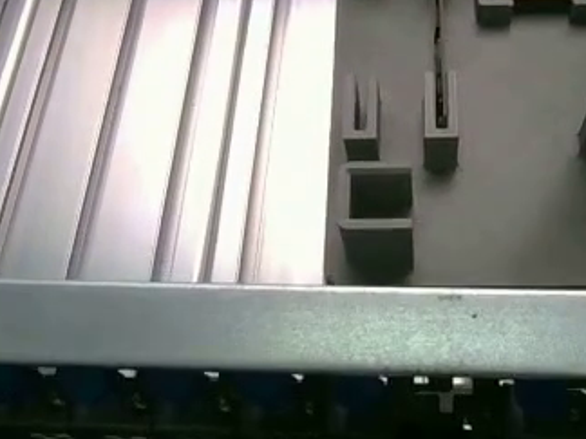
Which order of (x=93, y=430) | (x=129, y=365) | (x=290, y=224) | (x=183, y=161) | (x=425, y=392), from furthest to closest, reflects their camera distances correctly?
(x=183, y=161)
(x=290, y=224)
(x=93, y=430)
(x=425, y=392)
(x=129, y=365)

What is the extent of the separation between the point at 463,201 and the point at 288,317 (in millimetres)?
206

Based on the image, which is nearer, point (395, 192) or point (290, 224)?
point (395, 192)

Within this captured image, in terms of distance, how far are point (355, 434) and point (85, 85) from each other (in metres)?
0.281

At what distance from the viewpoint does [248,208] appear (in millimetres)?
344

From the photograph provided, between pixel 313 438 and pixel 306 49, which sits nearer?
pixel 313 438

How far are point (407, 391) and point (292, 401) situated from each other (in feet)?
0.091

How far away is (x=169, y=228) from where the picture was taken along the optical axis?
0.345m

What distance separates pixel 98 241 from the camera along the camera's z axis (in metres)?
0.347

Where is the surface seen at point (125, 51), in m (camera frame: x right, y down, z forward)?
(-0.088, -0.090, 0.398)

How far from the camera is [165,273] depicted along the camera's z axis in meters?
0.335

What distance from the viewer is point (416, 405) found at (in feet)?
0.536

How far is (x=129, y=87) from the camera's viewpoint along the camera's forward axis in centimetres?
38.6

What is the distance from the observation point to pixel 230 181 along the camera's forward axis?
1.155 ft

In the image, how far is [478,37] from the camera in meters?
0.365

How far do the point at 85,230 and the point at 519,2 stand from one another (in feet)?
0.806

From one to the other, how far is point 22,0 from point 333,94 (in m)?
0.191

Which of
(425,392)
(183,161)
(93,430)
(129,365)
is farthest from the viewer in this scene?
(183,161)

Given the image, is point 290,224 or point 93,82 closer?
point 290,224

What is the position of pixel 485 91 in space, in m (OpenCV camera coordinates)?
(0.097, -0.065, 0.349)

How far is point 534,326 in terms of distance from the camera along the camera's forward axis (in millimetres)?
128

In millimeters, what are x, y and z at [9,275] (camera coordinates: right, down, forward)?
(-129, 26, 346)

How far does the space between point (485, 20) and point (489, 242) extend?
0.416ft
